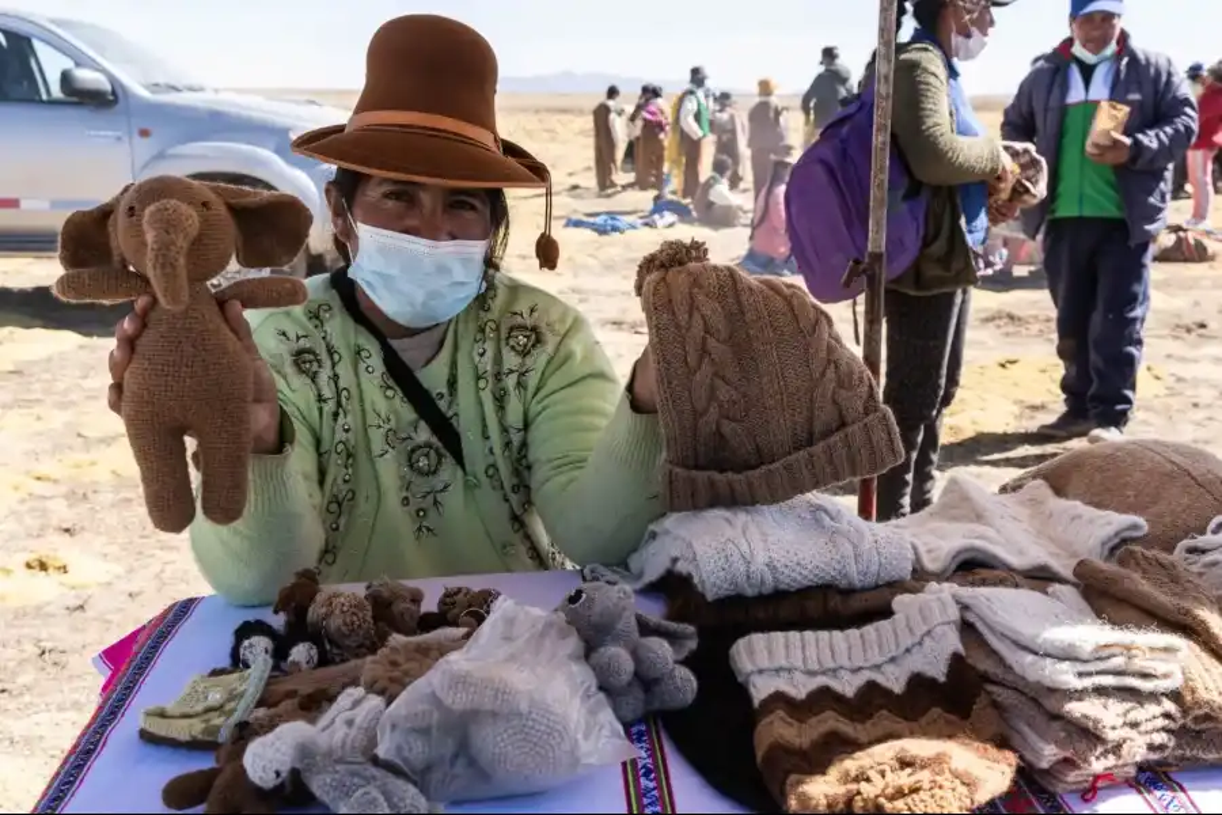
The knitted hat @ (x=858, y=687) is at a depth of 1.42 m.
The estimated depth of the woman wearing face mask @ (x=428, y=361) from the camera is 1.82 m.
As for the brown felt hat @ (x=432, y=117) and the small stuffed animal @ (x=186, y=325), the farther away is the brown felt hat.
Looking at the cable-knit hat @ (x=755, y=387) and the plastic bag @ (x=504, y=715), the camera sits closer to the plastic bag.
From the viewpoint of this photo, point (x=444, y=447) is 1.81 m away.
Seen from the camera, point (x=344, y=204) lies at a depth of 1.78 m.
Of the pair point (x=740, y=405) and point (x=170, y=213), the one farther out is point (x=740, y=405).
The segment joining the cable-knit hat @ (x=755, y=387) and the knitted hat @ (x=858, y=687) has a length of 0.32 m.
